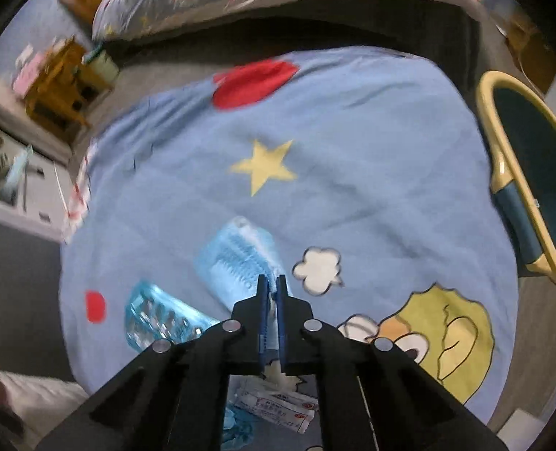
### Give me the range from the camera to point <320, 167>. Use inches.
6.2 in

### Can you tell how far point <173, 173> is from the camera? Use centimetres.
19.1 cm

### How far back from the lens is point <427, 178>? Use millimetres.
136 mm

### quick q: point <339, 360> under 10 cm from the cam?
yep

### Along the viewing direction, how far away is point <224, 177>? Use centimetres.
17.6 cm

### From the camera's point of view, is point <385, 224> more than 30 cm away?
nope

